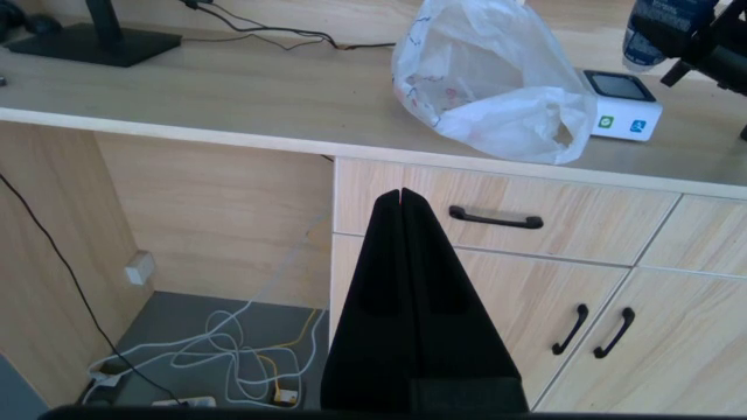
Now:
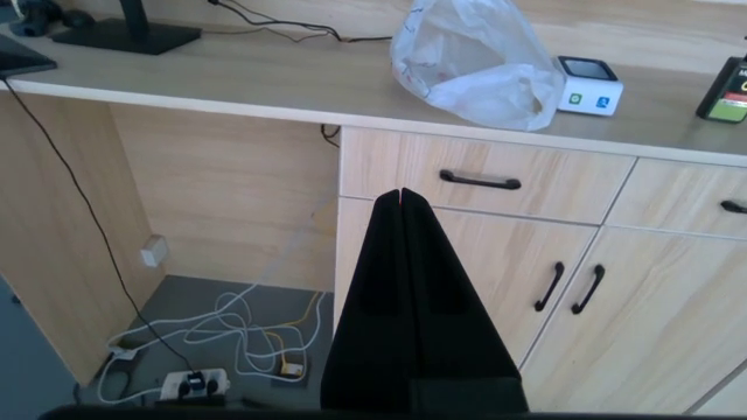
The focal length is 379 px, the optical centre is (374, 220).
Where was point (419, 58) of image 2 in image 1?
[425, 72]
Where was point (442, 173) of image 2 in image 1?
[452, 210]
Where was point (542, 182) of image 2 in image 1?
[567, 220]
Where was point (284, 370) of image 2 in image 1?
[277, 397]
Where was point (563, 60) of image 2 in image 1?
[590, 75]
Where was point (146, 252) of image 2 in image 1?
[131, 269]
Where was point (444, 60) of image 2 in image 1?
[452, 73]
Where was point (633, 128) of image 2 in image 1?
[674, 158]
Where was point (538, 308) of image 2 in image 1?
[557, 351]
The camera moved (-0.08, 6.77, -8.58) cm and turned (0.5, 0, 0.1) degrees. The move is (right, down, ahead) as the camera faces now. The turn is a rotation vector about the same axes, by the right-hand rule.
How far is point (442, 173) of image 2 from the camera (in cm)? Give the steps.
Match in image 1: (452, 210)
Lens distortion: small
With the camera's turn undone = (452, 210) rotated by (-0.5, 0, -0.1) degrees = (452, 213)
Disparity in y = 213 - 173 = 40 px
Pixels from centre = 213 - 220 = -7 px
Depth = (focal length · move down - pixels from centre · move ahead) / disparity = (379 · 6.77 - (-7) · (-8.58)) / 40 = (2565.83 - 60.06) / 40 = 2505.77 / 40 = 62.6 cm
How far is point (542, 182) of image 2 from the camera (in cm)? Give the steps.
Match in image 1: (567, 220)
Lens distortion: small
With the camera's turn undone = (567, 220) rotated by (-0.5, 0, -0.1) degrees = (567, 223)
Disparity in y = 223 - 182 = 41 px
Pixels from centre = 223 - 220 = 3 px
Depth = (focal length · move down - pixels from centre · move ahead) / disparity = (379 · 6.77 - 3 · (-8.58)) / 41 = (2565.83 - (-25.74)) / 41 = 2591.57 / 41 = 63.2 cm
